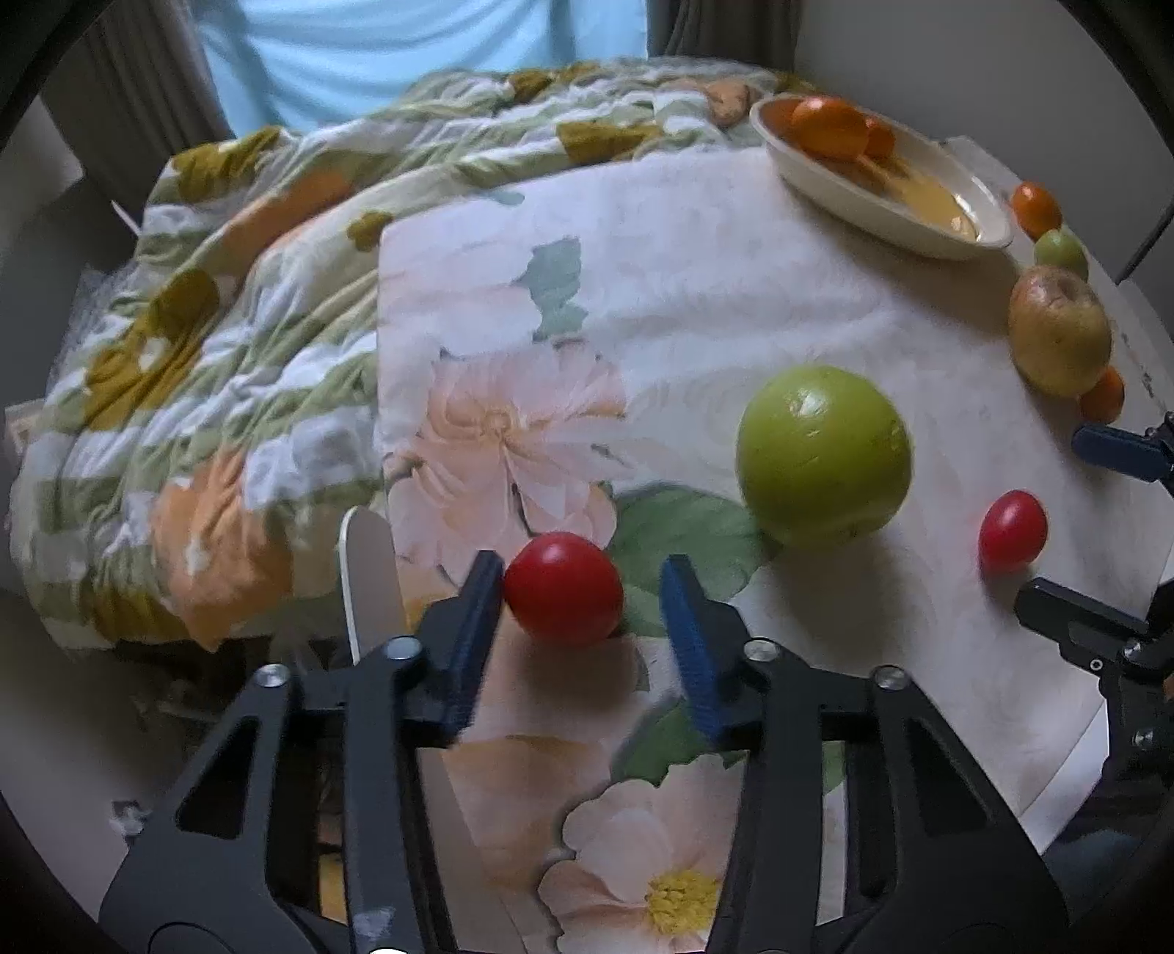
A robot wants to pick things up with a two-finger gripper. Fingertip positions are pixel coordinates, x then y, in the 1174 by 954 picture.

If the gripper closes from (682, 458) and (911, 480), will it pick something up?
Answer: Yes

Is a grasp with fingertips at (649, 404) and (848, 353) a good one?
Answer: No

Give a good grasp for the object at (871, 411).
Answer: [[719, 398], [895, 556]]

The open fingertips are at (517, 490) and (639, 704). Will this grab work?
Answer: Yes

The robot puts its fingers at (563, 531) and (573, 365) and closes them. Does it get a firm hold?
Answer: No

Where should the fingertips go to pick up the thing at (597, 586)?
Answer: [[494, 649], [643, 547]]

